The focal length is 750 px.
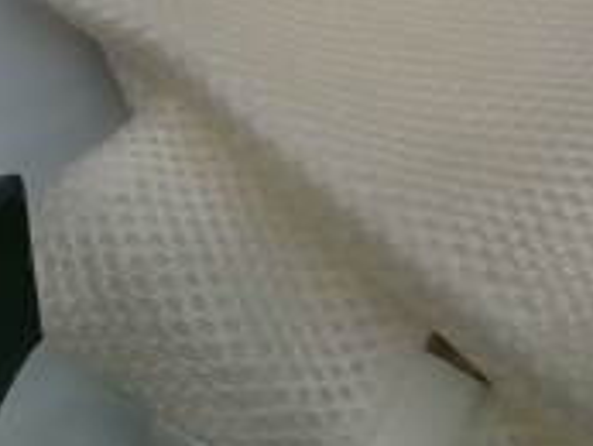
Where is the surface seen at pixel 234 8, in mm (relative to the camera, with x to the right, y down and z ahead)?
(-14, -50, 171)

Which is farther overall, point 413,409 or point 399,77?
point 399,77

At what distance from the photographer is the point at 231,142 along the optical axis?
0.143 meters

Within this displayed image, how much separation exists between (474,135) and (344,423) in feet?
0.236

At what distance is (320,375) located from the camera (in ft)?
0.404

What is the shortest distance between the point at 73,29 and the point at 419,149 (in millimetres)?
97

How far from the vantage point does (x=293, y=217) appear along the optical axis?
13.8 cm

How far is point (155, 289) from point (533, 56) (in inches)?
4.37

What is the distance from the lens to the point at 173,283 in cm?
12.5

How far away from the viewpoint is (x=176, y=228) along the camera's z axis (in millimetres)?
129

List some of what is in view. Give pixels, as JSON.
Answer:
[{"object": "mesh bag", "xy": [447, 60]}]

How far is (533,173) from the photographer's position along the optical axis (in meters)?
0.151

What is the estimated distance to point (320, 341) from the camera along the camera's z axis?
0.413ft

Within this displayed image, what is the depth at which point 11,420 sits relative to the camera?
15.7cm

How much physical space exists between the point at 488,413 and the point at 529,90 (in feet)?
0.261

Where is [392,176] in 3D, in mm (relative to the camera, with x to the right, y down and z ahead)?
(19, -9, 147)

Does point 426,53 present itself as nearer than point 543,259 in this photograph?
No
